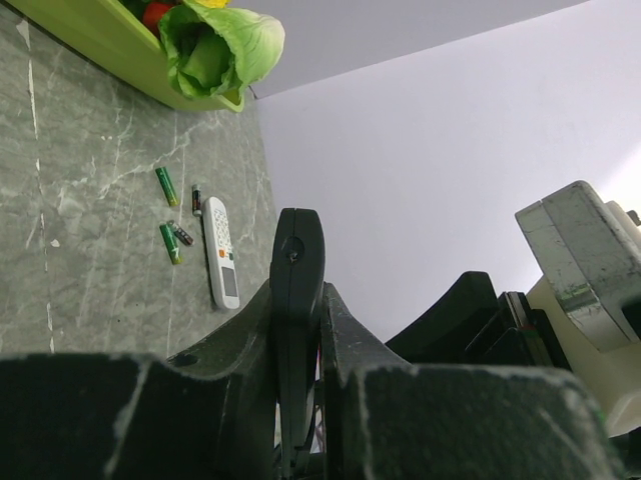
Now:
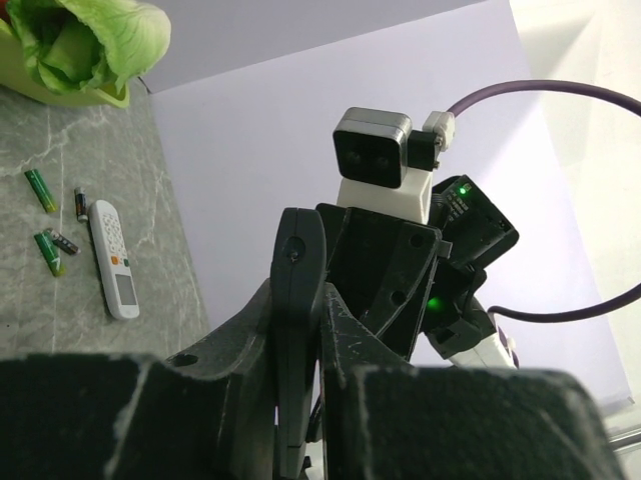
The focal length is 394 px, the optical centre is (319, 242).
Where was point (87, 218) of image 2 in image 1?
[201, 213]
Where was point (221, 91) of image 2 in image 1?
[322, 96]
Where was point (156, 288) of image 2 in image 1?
[253, 283]
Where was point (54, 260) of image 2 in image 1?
[174, 249]
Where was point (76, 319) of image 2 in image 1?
[188, 305]
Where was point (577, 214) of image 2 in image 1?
out of view
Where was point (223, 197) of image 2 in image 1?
[318, 199]
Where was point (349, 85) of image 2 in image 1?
[452, 89]
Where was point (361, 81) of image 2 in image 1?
[465, 85]
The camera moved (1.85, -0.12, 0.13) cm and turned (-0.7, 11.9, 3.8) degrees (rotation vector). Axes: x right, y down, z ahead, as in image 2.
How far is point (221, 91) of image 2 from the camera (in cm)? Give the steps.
Match in image 1: (322, 96)
Lens distortion: small
Without the rotation = (322, 96) rotated by (0.7, -11.9, -3.8) degrees = (229, 90)
Shift in x = 229 − 221 = 8 px, too small to triangulate
Depth ≈ 90.4 cm
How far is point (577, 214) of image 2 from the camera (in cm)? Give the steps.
Match in image 1: out of view, so can't triangulate
Depth ≈ 89.8 cm
